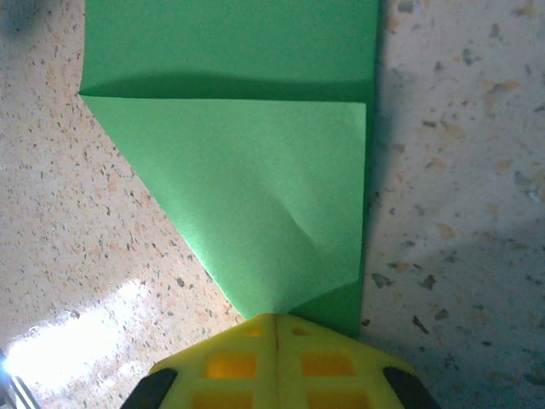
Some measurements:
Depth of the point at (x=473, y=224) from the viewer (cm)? Estimated at 6.2 centimetres.
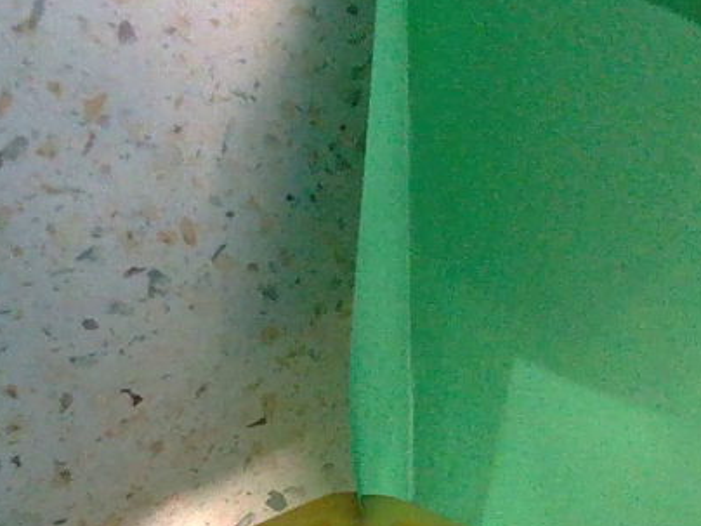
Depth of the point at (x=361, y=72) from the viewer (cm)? Estimated at 9.5 centimetres.
